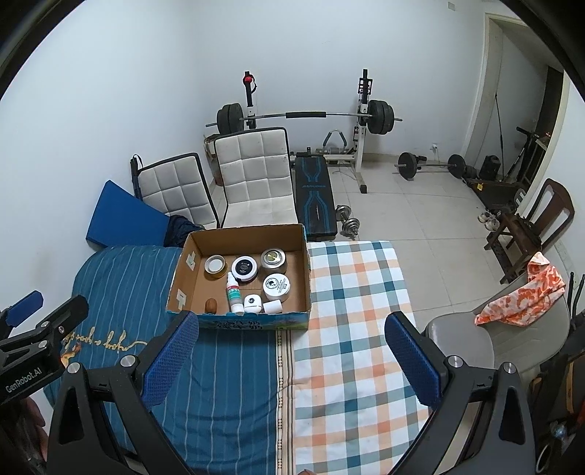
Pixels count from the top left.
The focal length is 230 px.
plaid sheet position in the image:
x=350, y=329
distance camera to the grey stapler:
Not visible
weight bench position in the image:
x=315, y=193
